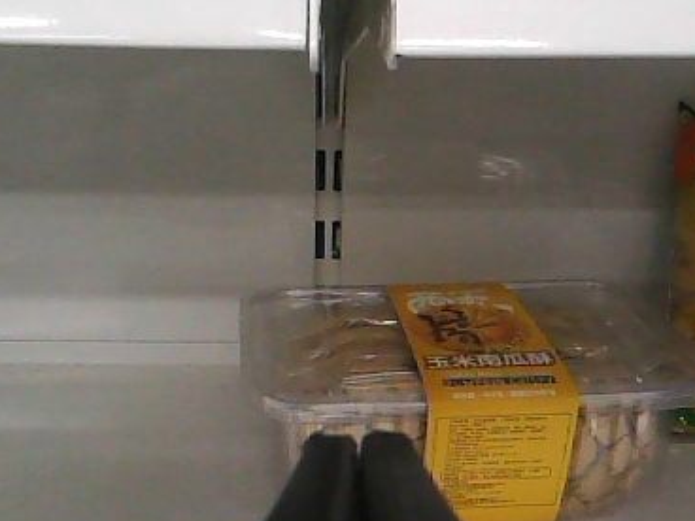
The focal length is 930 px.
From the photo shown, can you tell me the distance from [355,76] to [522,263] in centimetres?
17.1

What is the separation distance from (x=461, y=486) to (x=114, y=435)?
0.233 meters

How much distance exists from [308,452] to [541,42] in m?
0.143

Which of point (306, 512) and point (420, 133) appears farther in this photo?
point (420, 133)

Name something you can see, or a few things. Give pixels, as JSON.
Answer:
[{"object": "clear pastry box", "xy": [461, 397]}]

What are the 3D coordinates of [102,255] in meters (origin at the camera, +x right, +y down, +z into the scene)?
(-0.166, -0.003, 0.637)

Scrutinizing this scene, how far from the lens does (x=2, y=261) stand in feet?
2.092

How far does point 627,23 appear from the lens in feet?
0.722

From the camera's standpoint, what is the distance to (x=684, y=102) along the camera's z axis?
1.948ft

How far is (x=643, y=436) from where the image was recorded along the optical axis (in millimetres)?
466

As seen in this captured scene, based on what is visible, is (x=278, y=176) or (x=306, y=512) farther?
(x=278, y=176)

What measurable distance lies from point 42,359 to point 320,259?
0.686ft

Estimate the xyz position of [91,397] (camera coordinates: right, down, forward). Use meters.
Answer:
(-0.168, 0.091, 0.618)

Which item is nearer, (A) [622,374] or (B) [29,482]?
(A) [622,374]

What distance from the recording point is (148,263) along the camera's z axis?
2.098ft

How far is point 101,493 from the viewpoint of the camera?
517 millimetres

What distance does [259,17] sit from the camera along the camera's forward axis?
24.0 cm

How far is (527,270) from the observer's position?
639mm
